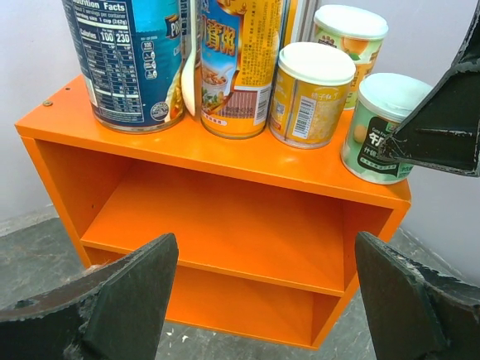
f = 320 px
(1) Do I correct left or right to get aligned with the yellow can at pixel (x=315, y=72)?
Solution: Right, as far as I can tell.
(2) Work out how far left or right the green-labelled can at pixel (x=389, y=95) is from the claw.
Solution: 9.5 cm to the right.
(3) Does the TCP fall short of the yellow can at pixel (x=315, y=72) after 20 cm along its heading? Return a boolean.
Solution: false
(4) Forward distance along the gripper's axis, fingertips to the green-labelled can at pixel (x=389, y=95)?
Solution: About 13.5 cm.
